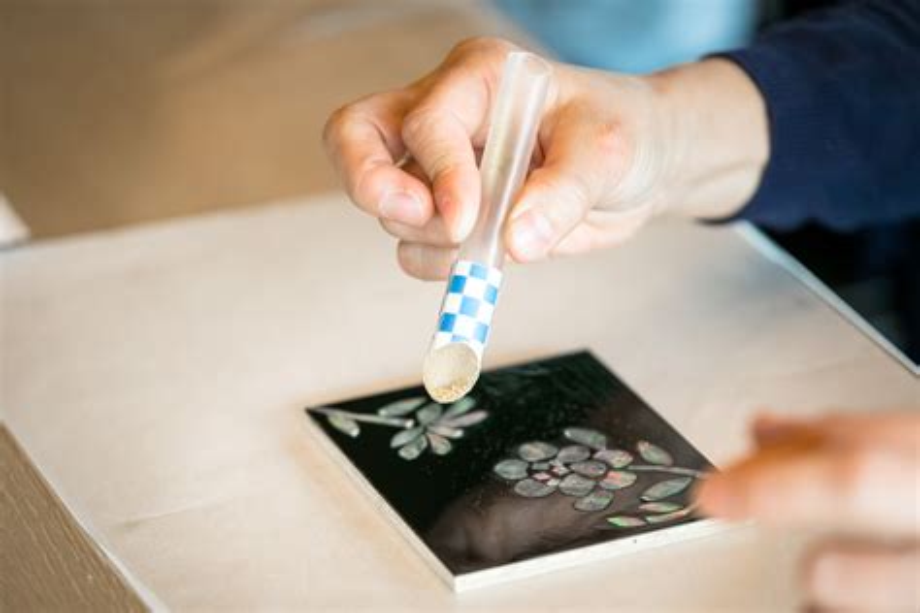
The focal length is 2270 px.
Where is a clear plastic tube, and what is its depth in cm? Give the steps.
Location: (486, 231)
Opposite edges: (443, 398), (532, 57)
Span in the image = sqrt((532 - 443)^2 + (398 - 57)^2) = 352 px
Physical span: about 12.0 cm
Depth = focal length * physical span / span in the image = 2270 * 12.0 / 352 = 77.4 cm
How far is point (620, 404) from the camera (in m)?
0.828
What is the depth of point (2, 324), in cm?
88.6
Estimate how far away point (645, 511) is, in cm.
76.6
